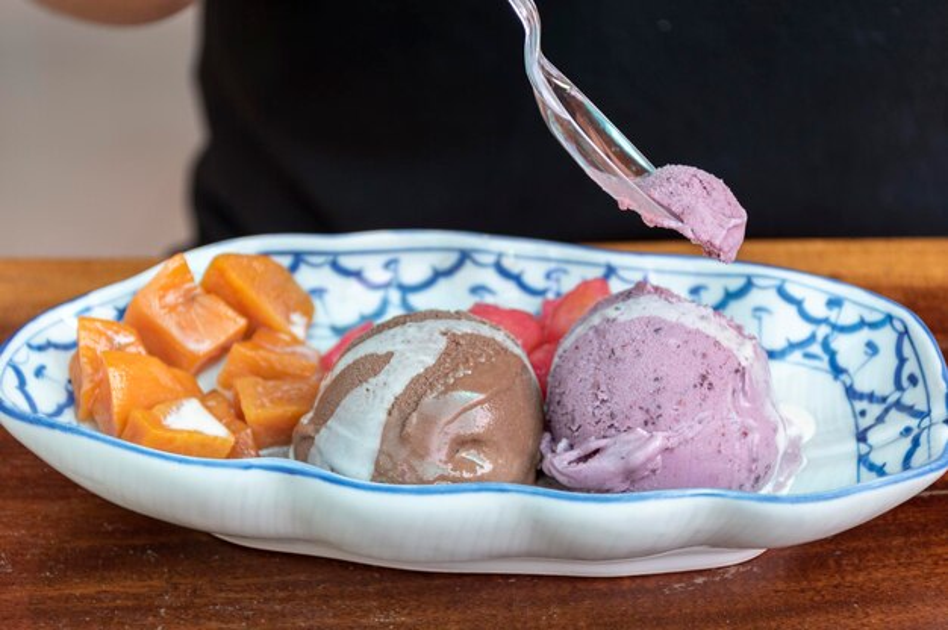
How much jaw opening does the purple ice cream scoop seen at (x=665, y=400) require, in m? Use a full sentence.
The breadth of the purple ice cream scoop seen at (x=665, y=400) is about 0.057 m.
How long would the chocolate and vanilla swirl scoop seen at (x=426, y=405) be if I held it up to a ruler, in m? Use a full sentence.
The object referred to as the chocolate and vanilla swirl scoop seen at (x=426, y=405) is roughly 0.052 m long.
I'm about to grab the diced papaya seen at (x=183, y=318). How wide is it, in m? Use a full sentence.
From the image, the width of the diced papaya seen at (x=183, y=318) is estimated at 0.025 m.
Say the depth of the purple ice cream scoop seen at (x=665, y=400). Measure in m. Use a full sentence.
From the look of it, the purple ice cream scoop seen at (x=665, y=400) is 0.403 m from the camera.
How far is the purple ice cream scoop seen at (x=665, y=400) away from the diced papaya seen at (x=183, y=318), in m? Use a full sentence.
The Euclidean distance from the purple ice cream scoop seen at (x=665, y=400) to the diced papaya seen at (x=183, y=318) measures 0.123 m.
